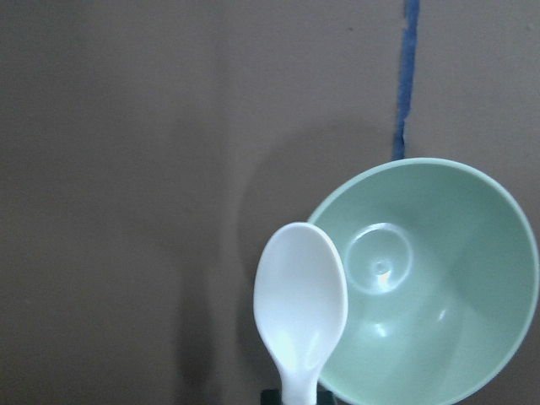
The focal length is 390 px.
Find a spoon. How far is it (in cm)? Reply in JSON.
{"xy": [300, 287], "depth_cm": 15.4}
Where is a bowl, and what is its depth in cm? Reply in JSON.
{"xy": [435, 244], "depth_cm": 25.0}
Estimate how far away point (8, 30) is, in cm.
22.9
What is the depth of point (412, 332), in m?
0.253
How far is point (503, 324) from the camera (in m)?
0.240
